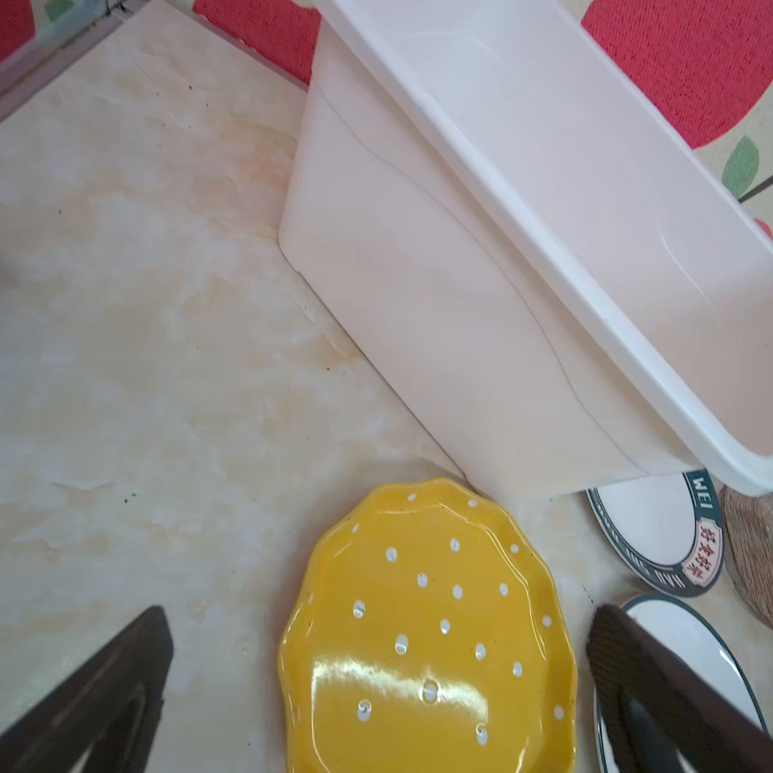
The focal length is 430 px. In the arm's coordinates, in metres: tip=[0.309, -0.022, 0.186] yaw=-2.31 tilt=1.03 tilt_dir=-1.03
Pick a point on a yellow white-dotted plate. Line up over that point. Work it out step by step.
Yellow white-dotted plate: pixel (428, 664)
Going straight down, the gripper lands at: (243, 627)
Gap right in the picture ≈ 0.112 m
Gap up in the picture ≈ -0.019 m
Picture right, in the arm's axes = (cos(yaw), sin(yaw)) = (cos(-2.31), sin(-2.31)) = (-0.674, -0.739)
Picture up, in the arm's axes = (-sin(yaw), cos(yaw)) = (0.739, -0.674)
Move = gap right × picture right + gap up × picture up = 0.112 × (-0.674, -0.739) + (-0.019) × (0.739, -0.674) = (-0.090, -0.070) m
New position = tip + move = (0.309, -0.022) + (-0.090, -0.070) = (0.219, -0.092) m
Distance to move = √((-0.090)² + (-0.070)²) = 0.114 m
Lined up already (within 0.02 m)? 0.114 ≥ 0.02, so no
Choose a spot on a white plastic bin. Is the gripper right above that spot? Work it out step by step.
White plastic bin: pixel (569, 301)
Going straight down, the gripper lands at: (243, 627)
Gap right in the picture ≈ 0.093 m
Gap up in the picture ≈ 0.118 m
Picture right, in the arm's axes = (cos(yaw), sin(yaw)) = (cos(-2.31), sin(-2.31)) = (-0.674, -0.739)
Picture up, in the arm's axes = (-sin(yaw), cos(yaw)) = (0.739, -0.674)
Move = gap right × picture right + gap up × picture up = 0.093 × (-0.674, -0.739) + 0.118 × (0.739, -0.674) = (0.025, -0.148) m
New position = tip + move = (0.309, -0.022) + (0.025, -0.148) = (0.334, -0.170) m
Distance to move = √(0.025² + (-0.148)²) = 0.150 m
Lined up (within 0.02 m)? 0.150 ≥ 0.02, so no
